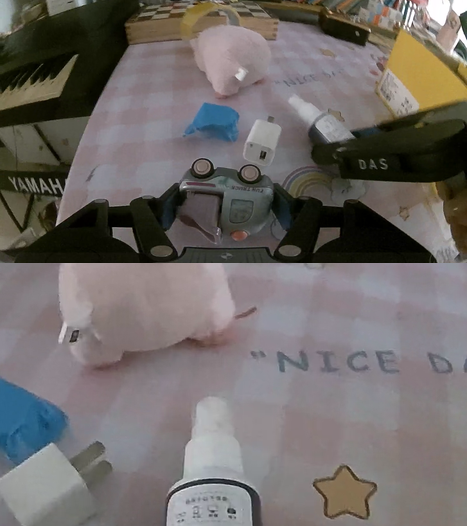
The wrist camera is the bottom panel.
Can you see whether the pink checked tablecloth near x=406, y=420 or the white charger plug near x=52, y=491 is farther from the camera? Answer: The pink checked tablecloth
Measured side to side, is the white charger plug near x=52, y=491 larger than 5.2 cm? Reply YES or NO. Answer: NO
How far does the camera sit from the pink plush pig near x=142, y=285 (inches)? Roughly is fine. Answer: Approx. 8 in
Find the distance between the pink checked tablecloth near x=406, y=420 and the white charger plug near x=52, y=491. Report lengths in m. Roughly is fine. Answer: Approx. 0.16 m
